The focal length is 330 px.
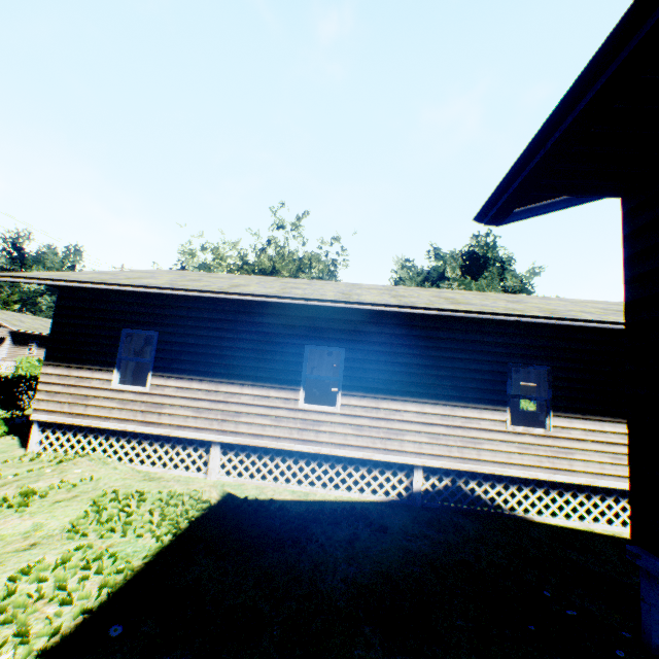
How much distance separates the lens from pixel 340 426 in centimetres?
812

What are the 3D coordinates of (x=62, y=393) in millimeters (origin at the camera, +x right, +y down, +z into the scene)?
(-7121, 1715, 8781)

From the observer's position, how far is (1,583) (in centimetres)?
284

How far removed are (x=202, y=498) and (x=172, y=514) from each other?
898 millimetres

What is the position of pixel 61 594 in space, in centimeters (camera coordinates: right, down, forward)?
(-226, 224, 278)

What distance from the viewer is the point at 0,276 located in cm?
800

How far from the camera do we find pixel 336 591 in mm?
3166

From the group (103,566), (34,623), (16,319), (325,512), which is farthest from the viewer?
(16,319)

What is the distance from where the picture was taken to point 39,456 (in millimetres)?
8117

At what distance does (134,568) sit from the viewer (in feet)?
10.4

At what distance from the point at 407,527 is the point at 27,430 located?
12687 millimetres

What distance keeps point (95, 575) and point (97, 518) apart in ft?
4.21

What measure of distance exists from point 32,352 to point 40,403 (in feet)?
160

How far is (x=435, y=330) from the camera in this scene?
8.30 meters

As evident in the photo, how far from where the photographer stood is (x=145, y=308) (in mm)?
8961

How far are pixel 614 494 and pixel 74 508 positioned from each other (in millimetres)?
10465

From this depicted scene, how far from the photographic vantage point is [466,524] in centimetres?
696

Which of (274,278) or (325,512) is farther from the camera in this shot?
(274,278)

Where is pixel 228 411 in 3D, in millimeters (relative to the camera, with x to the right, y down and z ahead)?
(-2580, 2083, 8383)

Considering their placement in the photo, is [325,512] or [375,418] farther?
[375,418]

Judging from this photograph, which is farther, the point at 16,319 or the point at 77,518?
the point at 16,319

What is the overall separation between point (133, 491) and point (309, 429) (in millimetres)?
3994

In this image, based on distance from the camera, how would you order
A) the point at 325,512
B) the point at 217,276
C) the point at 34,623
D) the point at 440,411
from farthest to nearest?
the point at 217,276
the point at 440,411
the point at 325,512
the point at 34,623
